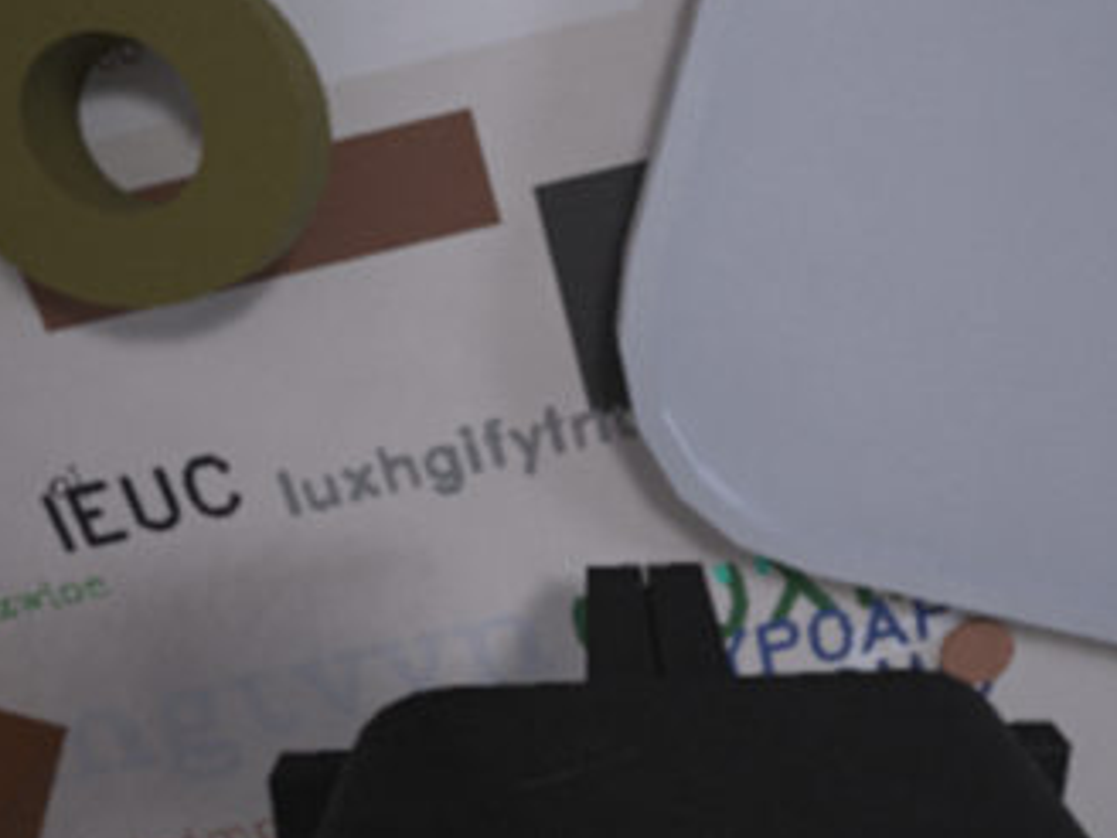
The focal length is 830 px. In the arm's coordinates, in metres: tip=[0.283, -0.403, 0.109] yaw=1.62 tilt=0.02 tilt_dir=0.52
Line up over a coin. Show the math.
Coin: pixel (979, 652)
Going straight down, the gripper lands at: (633, 513)
Error right in the picture ≈ 0.088 m
Error up in the picture ≈ -0.041 m
Picture right, in the arm's axes = (cos(yaw), sin(yaw)) = (cos(1.62), sin(1.62)) = (-0.049, 0.999)
Picture up, in the arm's axes = (-sin(yaw), cos(yaw)) = (-0.999, -0.049)
Move = error right × picture right + error up × picture up = 0.088 × (-0.049, 0.999) + (-0.041) × (-0.999, -0.049) = (0.037, 0.090) m
New position = tip + move = (0.283, -0.403) + (0.037, 0.090) = (0.320, -0.313) m
Distance to move = √(0.037² + 0.090²) = 0.097 m
Lined up before the move (within 0.02 m)? 0.097 ≥ 0.02, so no
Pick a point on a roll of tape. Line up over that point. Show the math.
Roll of tape: pixel (28, 120)
Going straight down, the gripper lands at: (633, 513)
Error right in the picture ≈ -0.111 m
Error up in the picture ≈ 0.092 m
Picture right, in the arm's axes = (cos(yaw), sin(yaw)) = (cos(1.62), sin(1.62)) = (-0.049, 0.999)
Picture up, in the arm's axes = (-sin(yaw), cos(yaw)) = (-0.999, -0.049)
Move = error right × picture right + error up × picture up = -0.111 × (-0.049, 0.999) + 0.092 × (-0.999, -0.049) = (-0.086, -0.115) m
New position = tip + move = (0.283, -0.403) + (-0.086, -0.115) = (0.197, -0.518) m
Distance to move = √((-0.086)² + (-0.115)²) = 0.144 m
Lined up before the move (within 0.02 m)? 0.144 ≥ 0.02, so no
